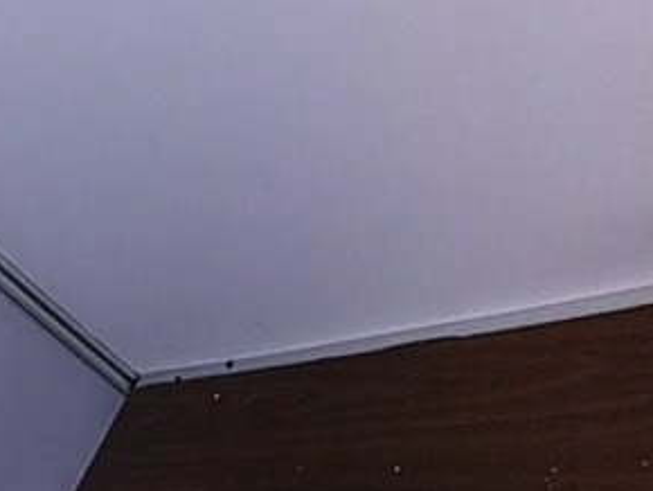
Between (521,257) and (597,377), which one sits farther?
(521,257)

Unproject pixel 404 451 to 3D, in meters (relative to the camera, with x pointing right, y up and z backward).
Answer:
(0.066, -0.170, -0.617)

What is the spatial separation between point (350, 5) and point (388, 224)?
20.4 centimetres

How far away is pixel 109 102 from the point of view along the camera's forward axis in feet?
2.19

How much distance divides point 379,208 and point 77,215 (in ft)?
1.19

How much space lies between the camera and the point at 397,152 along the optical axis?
59.2 cm

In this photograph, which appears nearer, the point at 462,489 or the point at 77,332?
the point at 462,489

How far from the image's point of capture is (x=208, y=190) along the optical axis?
706 mm

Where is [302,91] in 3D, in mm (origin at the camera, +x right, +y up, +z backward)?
(-17, 119, -584)

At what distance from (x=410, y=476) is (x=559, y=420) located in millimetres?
130

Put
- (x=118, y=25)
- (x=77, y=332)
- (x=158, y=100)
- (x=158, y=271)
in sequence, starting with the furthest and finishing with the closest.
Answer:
1. (x=77, y=332)
2. (x=158, y=271)
3. (x=158, y=100)
4. (x=118, y=25)

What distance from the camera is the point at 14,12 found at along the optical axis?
62.4 centimetres

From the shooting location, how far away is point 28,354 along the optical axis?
3.190 feet

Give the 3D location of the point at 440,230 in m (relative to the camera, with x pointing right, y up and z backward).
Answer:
(0.095, 0.013, -0.635)

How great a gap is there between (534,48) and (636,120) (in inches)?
3.36

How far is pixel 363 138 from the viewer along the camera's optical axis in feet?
1.95

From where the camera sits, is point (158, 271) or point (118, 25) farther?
point (158, 271)

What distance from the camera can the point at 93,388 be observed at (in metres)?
1.04

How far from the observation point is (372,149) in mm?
601

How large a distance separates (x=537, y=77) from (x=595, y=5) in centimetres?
7.0

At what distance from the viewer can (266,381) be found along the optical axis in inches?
32.06

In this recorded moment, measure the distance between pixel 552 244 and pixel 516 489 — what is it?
196mm

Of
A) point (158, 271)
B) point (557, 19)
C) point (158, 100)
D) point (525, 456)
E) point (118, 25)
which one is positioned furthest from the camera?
point (158, 271)
